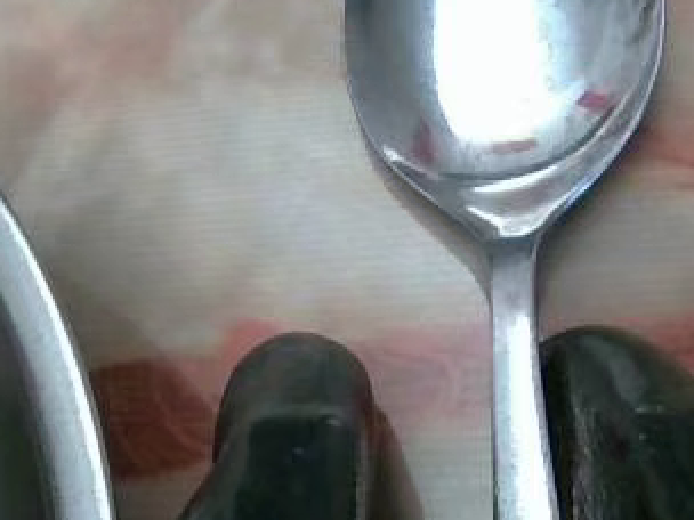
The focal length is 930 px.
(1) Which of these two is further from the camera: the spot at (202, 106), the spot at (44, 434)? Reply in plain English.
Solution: It's the spot at (202, 106).
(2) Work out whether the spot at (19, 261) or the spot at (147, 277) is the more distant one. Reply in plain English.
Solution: The farther one is the spot at (147, 277).
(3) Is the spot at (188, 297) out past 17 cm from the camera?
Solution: No
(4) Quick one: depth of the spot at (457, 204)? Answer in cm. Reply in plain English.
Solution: It's 11.7 cm away.
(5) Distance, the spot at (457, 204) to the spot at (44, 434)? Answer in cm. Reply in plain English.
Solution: Around 5.9 cm.
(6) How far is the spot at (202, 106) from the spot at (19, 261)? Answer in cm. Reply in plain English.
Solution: roughly 4.0 cm
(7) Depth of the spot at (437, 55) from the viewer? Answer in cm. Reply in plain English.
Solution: The depth is 12.8 cm.
